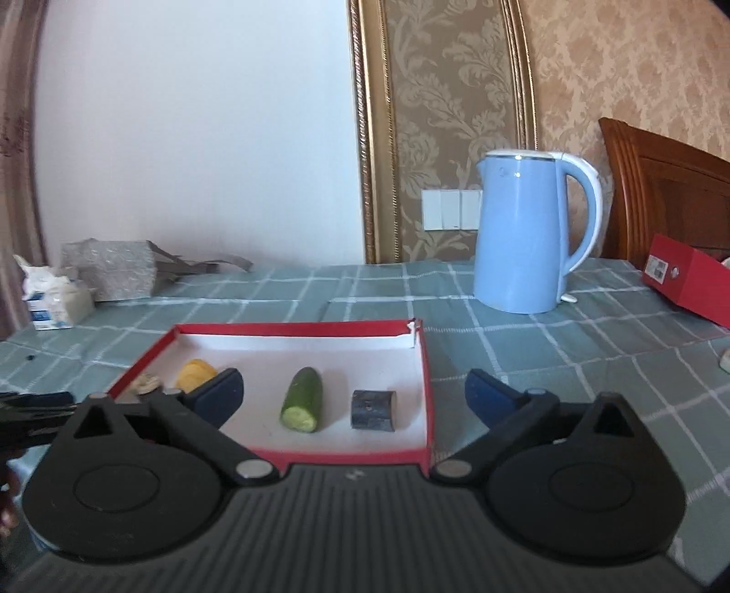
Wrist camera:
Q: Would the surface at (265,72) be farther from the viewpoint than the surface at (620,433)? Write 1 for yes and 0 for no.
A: 1
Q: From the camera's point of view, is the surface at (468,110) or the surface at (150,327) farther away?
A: the surface at (468,110)
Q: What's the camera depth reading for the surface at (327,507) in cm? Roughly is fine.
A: approximately 5 centimeters
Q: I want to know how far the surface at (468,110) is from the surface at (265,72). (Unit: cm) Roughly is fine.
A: approximately 51 centimeters
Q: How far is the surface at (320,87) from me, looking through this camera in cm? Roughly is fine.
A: approximately 72 centimeters
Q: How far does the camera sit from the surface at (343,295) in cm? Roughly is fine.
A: approximately 56 centimeters
